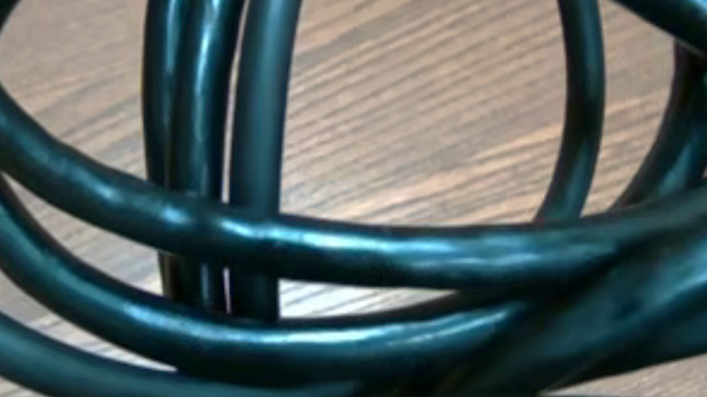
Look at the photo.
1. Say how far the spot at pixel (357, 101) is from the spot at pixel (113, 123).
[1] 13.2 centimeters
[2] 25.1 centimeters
[1]
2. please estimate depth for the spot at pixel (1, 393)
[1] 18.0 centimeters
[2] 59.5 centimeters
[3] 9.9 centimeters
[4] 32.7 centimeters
[4]
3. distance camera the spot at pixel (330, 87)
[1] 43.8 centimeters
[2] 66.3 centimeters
[1]
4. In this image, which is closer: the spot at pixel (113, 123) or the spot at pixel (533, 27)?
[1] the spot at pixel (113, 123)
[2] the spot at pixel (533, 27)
[1]
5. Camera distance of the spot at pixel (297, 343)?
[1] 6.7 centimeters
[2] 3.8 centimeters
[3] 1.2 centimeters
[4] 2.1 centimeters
[1]
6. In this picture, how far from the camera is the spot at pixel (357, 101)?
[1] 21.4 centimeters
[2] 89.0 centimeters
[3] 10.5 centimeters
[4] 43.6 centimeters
[4]
